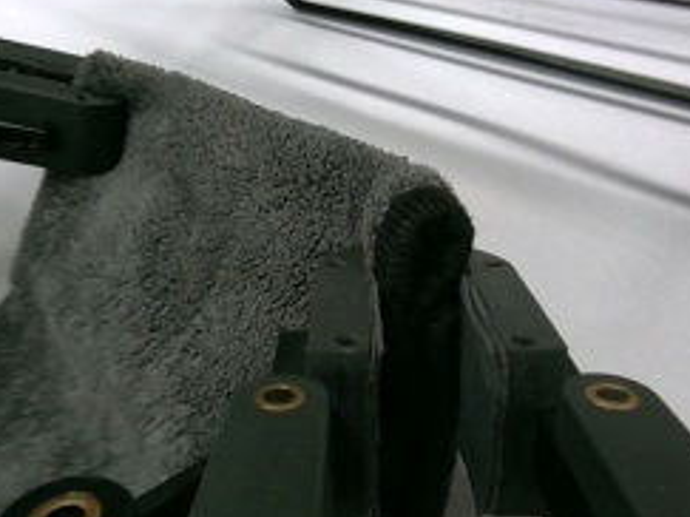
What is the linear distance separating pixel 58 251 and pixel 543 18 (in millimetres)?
165

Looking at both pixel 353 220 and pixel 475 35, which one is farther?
pixel 475 35

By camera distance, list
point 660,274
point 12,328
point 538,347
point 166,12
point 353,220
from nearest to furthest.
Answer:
point 538,347 → point 353,220 → point 660,274 → point 12,328 → point 166,12

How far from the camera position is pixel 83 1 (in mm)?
322

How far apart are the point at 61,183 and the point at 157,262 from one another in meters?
0.050

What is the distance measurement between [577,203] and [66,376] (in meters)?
0.149

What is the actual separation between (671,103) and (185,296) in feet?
0.441

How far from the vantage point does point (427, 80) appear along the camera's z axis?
0.195m

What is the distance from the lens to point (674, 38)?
0.165 m

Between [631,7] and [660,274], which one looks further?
[631,7]

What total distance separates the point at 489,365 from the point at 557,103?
0.379ft

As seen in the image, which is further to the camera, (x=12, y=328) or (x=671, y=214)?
(x=12, y=328)

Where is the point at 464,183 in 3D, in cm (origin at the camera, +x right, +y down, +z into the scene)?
(3.3, -2.1, 17.0)

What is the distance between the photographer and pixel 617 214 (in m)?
0.148

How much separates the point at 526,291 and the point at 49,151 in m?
0.141

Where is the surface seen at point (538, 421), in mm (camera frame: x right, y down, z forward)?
(24, 20, 75)

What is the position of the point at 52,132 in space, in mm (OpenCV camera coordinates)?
(-80, -34, 169)

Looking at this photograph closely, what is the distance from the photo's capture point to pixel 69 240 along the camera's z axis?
18.8 cm

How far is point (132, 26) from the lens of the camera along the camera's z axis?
0.288 metres

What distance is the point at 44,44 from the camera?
0.317 meters

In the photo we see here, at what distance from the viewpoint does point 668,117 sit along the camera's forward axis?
15.5 cm

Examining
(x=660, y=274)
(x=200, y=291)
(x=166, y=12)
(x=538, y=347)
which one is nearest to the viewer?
(x=538, y=347)

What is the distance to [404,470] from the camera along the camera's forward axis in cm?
9.1
